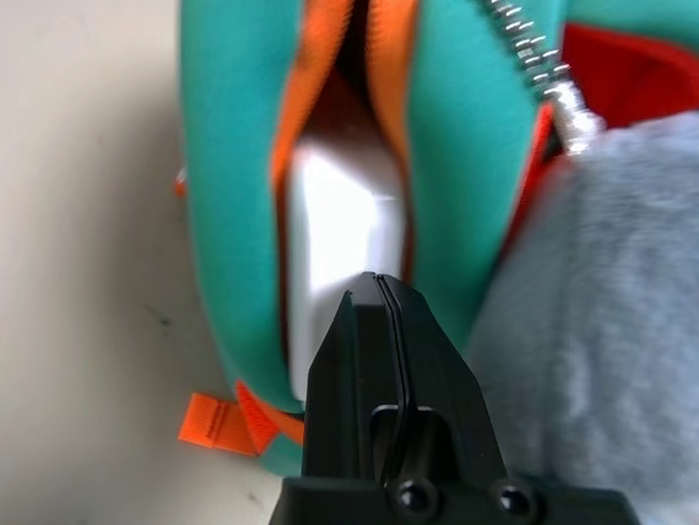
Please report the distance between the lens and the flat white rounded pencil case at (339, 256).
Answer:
About 11.7cm.
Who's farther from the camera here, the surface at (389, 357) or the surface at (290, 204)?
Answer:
The surface at (290, 204).
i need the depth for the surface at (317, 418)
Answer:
About 8.2cm.
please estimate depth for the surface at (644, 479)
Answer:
About 8.3cm.
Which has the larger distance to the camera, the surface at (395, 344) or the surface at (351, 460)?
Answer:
The surface at (395, 344).
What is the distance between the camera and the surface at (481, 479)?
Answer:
About 7.2cm.
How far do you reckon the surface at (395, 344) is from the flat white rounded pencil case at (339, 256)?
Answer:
About 3.1cm.
